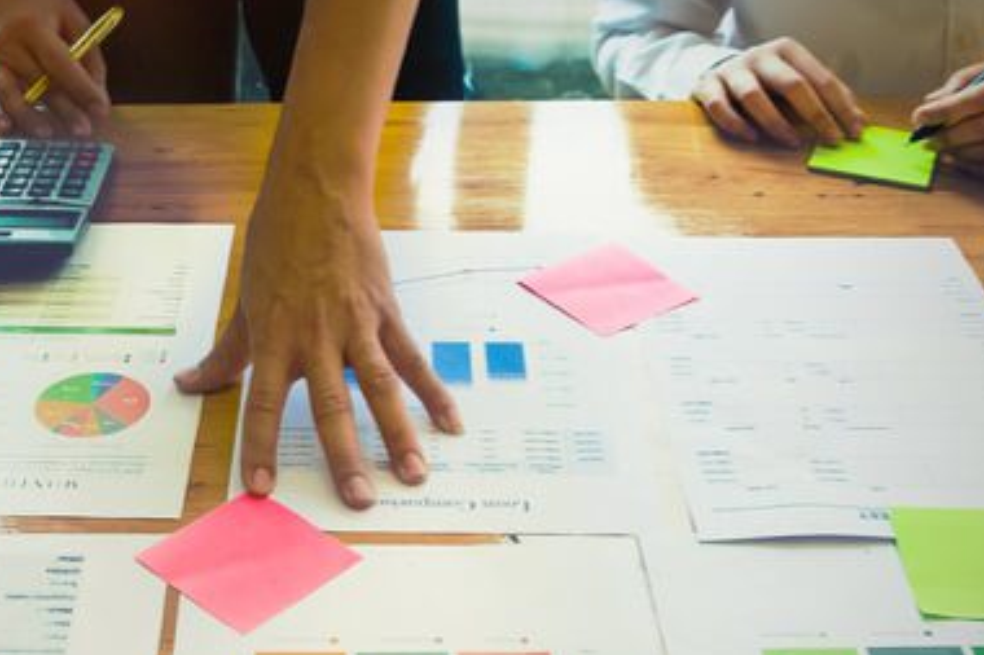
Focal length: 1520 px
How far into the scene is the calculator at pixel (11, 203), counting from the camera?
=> Close to 88.7 cm.
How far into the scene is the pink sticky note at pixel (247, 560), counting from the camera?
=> Close to 67.7 cm.
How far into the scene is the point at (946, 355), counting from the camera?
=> Close to 78.2 cm.
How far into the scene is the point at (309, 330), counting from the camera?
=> Close to 75.0 cm.
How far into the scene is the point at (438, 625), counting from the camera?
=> Close to 64.3 cm.
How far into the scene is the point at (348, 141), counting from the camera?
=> Close to 79.8 cm.
